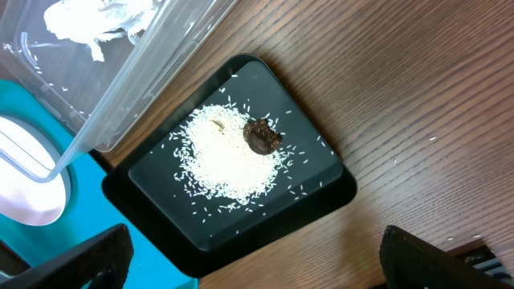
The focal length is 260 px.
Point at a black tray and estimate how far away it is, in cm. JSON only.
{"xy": [202, 244], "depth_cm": 38.6}
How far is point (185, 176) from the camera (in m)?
0.34
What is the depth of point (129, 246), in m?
0.09
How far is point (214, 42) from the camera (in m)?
0.27
